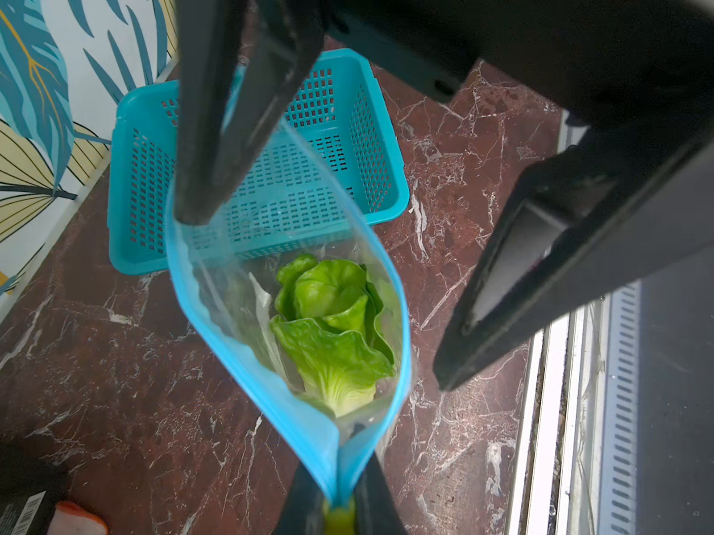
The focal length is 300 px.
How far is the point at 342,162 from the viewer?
493 millimetres

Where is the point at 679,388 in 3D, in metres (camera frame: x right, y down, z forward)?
(0.400, 0.141, 0.401)

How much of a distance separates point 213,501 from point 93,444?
17.0 centimetres

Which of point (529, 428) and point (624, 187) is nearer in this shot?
point (624, 187)

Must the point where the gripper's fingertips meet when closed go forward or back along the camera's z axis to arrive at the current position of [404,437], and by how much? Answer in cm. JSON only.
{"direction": "forward", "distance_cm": 27.8}

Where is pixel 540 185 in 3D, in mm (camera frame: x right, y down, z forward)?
(59, -25, 101)

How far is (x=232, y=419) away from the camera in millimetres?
371

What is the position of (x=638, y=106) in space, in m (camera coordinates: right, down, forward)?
(0.061, -0.033, 0.070)

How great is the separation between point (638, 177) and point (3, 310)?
685mm

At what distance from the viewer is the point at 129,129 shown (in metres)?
0.386

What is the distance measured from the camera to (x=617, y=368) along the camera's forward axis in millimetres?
407

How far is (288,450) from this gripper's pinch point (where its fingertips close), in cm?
32.3

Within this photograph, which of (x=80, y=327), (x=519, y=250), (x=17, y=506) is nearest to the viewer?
(x=519, y=250)

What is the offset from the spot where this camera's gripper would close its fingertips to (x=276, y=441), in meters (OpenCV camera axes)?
(-0.094, 0.152, 0.270)

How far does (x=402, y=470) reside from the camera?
36.2 cm

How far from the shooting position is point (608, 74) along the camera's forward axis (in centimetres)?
6.6

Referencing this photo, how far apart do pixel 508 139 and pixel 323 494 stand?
57.6 centimetres

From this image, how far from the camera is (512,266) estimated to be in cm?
10.1

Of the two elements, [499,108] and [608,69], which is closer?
[608,69]

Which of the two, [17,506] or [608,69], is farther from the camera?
[17,506]

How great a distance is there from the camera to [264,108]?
9.6 cm

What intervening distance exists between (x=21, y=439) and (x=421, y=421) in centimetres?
50.7

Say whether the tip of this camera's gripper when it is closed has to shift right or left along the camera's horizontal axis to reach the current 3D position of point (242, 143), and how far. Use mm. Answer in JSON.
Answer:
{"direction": "left", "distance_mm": 31}

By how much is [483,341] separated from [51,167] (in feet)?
2.122

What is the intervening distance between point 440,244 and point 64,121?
0.614 m

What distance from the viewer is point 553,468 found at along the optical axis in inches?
14.60

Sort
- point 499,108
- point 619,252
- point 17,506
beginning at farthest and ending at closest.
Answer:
point 499,108 → point 17,506 → point 619,252
